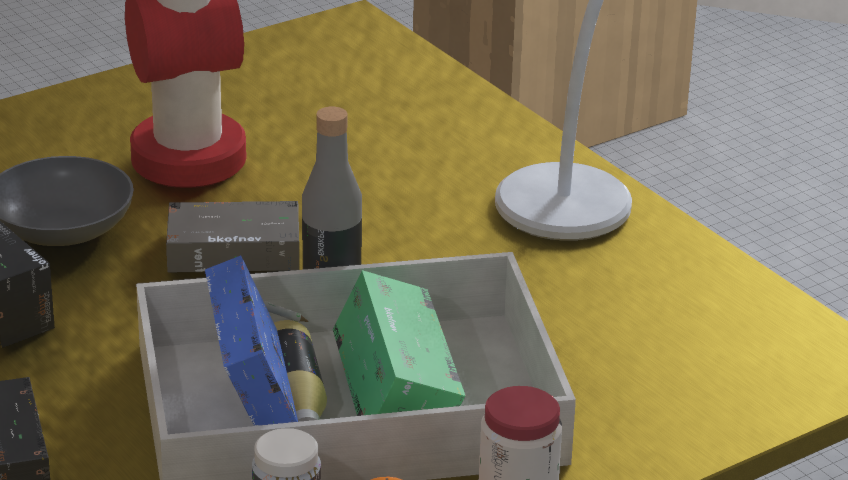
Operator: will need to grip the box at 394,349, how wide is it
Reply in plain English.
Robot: 0.10 meters wide.
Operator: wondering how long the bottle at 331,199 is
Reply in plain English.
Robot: It measures roughly 0.16 meters.
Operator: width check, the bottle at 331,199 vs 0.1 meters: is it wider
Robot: No
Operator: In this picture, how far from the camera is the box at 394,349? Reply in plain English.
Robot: It's about 2.09 meters away.
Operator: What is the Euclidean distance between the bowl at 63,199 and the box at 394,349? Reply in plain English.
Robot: Roughly 0.56 meters in a straight line.
